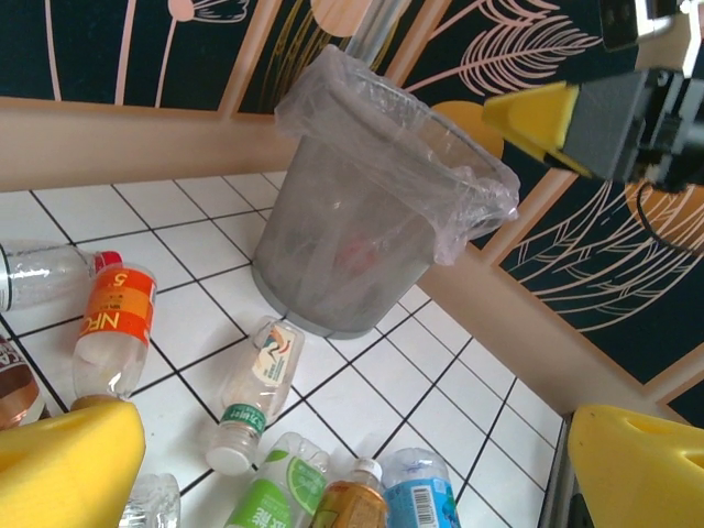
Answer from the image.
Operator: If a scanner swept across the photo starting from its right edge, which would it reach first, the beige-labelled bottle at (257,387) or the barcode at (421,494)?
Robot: the barcode
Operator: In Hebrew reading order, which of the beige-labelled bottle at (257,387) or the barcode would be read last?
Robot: the beige-labelled bottle
